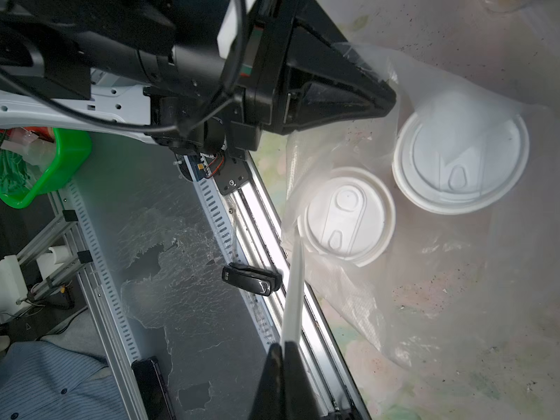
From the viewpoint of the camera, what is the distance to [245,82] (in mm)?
129

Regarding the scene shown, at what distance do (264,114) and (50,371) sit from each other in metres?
0.921

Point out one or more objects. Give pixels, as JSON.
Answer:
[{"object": "white straw", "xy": [293, 291]}]

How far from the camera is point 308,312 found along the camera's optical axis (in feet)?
1.335

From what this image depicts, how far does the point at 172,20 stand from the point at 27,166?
61.5cm

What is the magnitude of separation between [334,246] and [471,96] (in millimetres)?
136

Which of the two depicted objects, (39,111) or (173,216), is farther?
(173,216)

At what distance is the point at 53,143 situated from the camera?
490 millimetres

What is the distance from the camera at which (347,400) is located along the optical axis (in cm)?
39.0

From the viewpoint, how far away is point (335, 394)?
0.397 metres

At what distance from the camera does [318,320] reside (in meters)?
0.403

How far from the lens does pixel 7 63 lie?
0.141 m

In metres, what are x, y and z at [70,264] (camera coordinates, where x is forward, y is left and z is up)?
(0.591, 0.537, -0.129)

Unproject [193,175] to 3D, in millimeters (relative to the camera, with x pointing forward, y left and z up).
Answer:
(481, 177, 65)

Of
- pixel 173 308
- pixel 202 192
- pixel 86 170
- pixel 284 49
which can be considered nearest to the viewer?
pixel 284 49

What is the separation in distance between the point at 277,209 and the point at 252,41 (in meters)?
0.309

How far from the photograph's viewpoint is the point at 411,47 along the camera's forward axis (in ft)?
1.145
